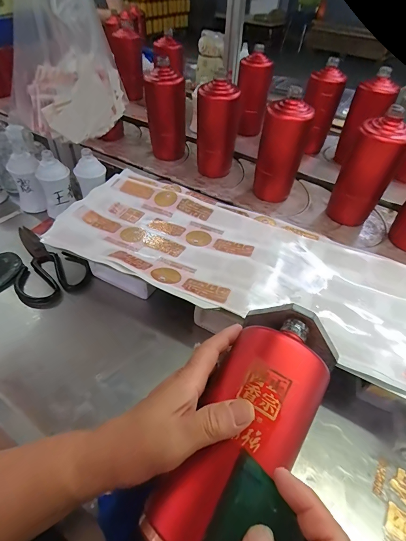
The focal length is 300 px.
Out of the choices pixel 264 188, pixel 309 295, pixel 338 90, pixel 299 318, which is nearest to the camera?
pixel 299 318

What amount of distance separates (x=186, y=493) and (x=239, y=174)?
0.61 m

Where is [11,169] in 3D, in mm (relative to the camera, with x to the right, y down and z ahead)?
(-335, -177, 524)

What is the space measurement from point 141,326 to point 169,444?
23.6 cm

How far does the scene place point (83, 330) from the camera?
0.42 meters

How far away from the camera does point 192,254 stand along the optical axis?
0.44 m

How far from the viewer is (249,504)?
7.10 inches

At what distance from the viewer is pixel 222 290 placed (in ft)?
1.27

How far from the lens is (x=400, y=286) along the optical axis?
41.9cm

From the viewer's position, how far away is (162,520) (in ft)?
0.66

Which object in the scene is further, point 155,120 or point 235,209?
point 155,120

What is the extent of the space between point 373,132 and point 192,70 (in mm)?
875

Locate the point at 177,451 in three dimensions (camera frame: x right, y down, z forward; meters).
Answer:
(-0.016, 0.116, 0.191)

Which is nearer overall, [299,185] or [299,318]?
[299,318]

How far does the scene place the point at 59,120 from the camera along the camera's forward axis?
459mm

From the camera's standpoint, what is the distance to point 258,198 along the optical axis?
613 mm

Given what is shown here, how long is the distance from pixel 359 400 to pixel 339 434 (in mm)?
55

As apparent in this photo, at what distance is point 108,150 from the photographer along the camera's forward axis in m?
0.70

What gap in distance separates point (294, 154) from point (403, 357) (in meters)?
0.38

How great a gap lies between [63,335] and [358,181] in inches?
20.59

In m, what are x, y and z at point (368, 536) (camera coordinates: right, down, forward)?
(0.149, 0.240, 0.270)

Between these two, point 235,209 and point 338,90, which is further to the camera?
point 338,90

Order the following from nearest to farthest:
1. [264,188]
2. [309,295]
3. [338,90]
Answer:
[309,295]
[264,188]
[338,90]
